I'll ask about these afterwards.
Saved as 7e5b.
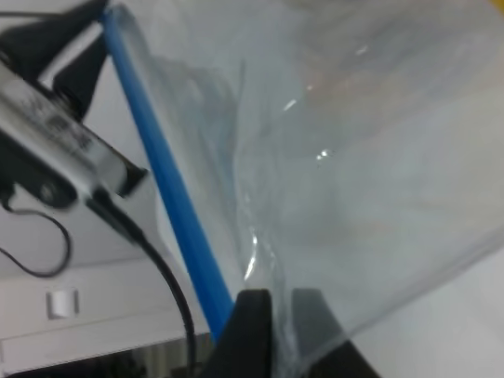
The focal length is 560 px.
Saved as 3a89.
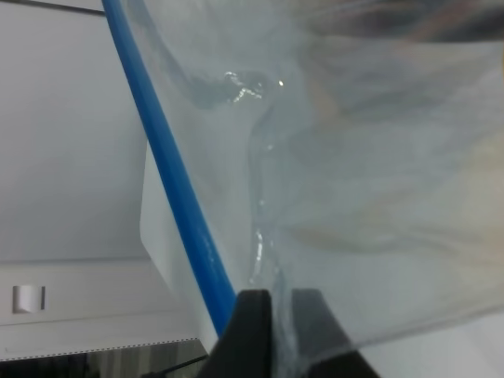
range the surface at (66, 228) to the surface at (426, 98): 72.3 centimetres
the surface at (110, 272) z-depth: 99.5 centimetres
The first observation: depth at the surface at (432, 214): 29.6 centimetres
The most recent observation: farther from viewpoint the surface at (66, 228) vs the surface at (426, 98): the surface at (66, 228)
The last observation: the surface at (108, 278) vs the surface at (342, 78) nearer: the surface at (342, 78)
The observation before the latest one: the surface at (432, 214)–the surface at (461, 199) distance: 1.8 centimetres
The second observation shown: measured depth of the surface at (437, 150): 31.0 centimetres
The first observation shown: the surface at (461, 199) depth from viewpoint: 28.4 centimetres
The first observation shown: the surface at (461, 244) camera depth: 28.5 centimetres
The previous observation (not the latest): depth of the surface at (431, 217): 29.7 centimetres
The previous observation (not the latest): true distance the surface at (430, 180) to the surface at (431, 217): 1.9 centimetres
